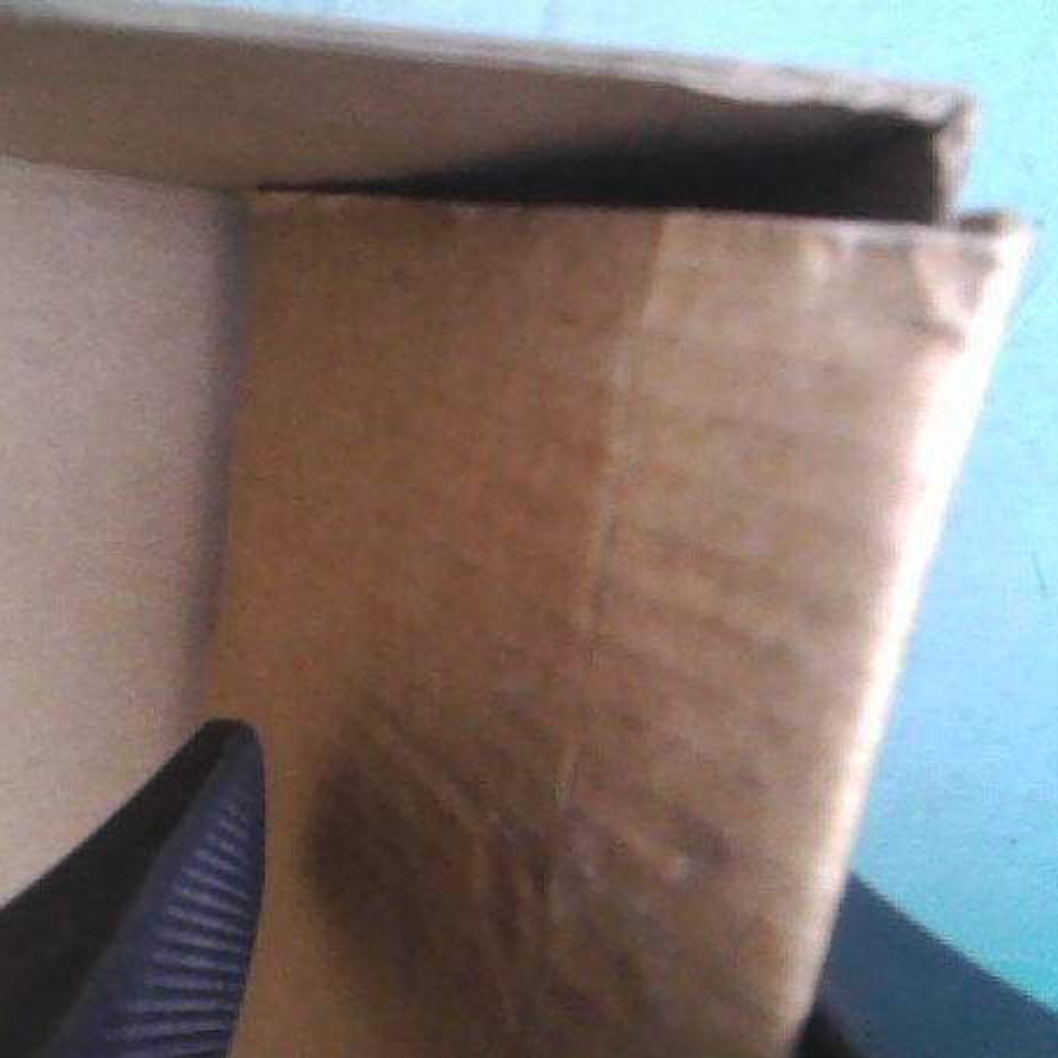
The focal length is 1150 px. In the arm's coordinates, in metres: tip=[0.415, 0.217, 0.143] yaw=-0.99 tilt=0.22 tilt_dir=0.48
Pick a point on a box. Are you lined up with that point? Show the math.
Box: at (605, 347)
Going straight down, the gripper lands at: (452, 806)
Offset right in the picture ~ 0.009 m
Offset up in the picture ~ 0.049 m
Picture right, in the arm's axes = (cos(yaw), sin(yaw)) = (cos(-0.99), sin(-0.99)) = (0.549, -0.836)
Picture up, in the arm's axes = (-sin(yaw), cos(yaw)) = (0.836, 0.549)
Move = offset right * picture right + offset up * picture up = 0.009 * (0.549, -0.836) + 0.049 * (0.836, 0.549) = (0.046, 0.019) m
Target = tip + move = (0.415, 0.217) + (0.046, 0.019) = (0.461, 0.236) m
Length of the move = sqrt(0.046**2 + 0.019**2) = 0.050 m
Lined up (within 0.02 m)? 0.050 >= 0.02, so no
